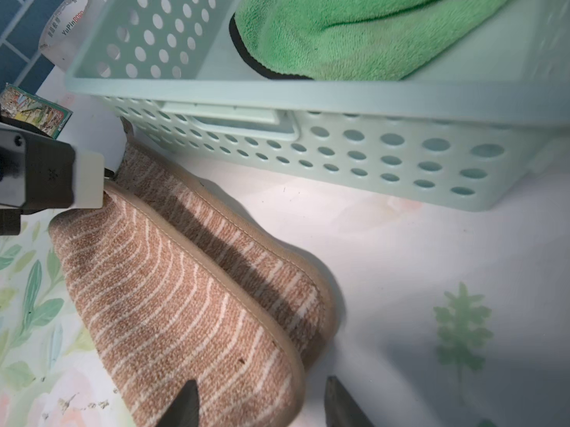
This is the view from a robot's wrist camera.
[request] How far is the dishcloth at pixel x=177, y=326 from where the picture was taken?
[reply] 17 cm.
[request] What side-to-side motion aligns the claw with the dishcloth at pixel x=177, y=326?
[reply] 5 cm left.
